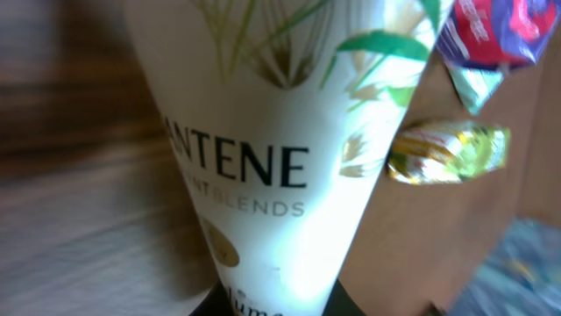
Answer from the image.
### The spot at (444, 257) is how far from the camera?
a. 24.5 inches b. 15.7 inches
b.

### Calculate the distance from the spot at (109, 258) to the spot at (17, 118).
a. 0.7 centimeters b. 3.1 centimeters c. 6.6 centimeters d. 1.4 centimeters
c.

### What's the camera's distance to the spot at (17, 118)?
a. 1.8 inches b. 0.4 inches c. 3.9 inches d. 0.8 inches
c.

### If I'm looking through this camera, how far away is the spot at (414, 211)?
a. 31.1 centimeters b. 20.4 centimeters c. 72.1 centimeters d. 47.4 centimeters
a.

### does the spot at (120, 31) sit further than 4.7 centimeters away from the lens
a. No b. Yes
b.

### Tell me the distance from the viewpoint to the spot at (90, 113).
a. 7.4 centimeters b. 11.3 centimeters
b.

